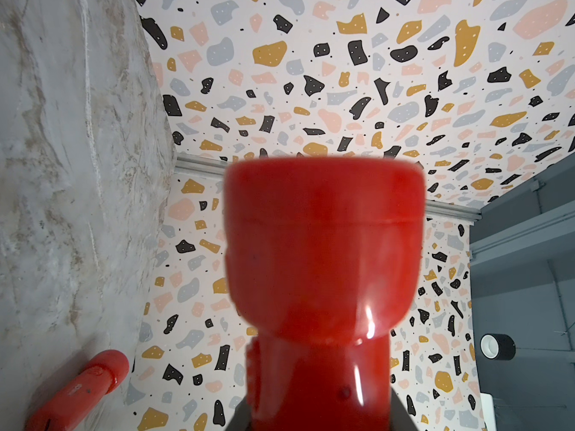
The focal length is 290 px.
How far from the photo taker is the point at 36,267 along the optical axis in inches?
10.68

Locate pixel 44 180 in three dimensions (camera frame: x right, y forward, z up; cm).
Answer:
(-20.7, 27.4, 2.7)

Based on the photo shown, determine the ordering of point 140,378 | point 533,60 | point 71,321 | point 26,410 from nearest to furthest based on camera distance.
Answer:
point 26,410
point 71,321
point 533,60
point 140,378

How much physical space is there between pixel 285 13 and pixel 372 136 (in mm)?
312

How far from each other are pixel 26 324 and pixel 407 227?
0.33 meters

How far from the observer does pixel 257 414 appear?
6.8 centimetres

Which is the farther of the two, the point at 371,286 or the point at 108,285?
the point at 108,285

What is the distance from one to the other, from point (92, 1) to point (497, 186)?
0.98m

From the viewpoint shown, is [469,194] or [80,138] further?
[469,194]

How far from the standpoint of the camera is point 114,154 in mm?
403

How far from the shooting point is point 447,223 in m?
0.93

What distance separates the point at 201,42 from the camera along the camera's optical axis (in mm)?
504

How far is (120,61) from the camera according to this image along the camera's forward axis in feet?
1.31

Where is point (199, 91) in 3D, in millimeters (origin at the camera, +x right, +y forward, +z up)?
(-164, 592, 219)

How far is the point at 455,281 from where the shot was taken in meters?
0.88

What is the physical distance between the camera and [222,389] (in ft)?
2.08

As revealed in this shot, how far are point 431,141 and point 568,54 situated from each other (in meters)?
0.26

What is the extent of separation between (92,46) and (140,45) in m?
0.14

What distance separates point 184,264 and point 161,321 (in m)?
0.13

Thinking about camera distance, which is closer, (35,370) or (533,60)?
(35,370)

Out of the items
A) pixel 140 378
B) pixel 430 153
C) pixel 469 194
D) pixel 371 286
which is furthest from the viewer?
pixel 469 194

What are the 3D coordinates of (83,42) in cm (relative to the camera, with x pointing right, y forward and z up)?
(-19.5, 31.5, 15.5)

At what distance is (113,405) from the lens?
1.559 feet
